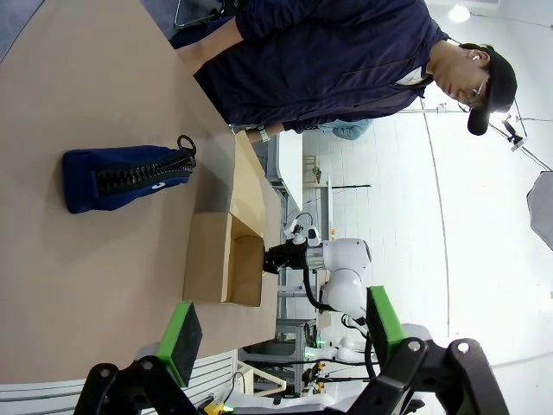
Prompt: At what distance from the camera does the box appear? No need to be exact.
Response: 0.59 metres

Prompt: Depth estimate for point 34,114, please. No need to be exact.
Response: 0.27 metres

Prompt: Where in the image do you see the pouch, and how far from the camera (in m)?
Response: 121,177, 0.32 metres

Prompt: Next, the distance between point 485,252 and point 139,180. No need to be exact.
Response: 4.60 metres

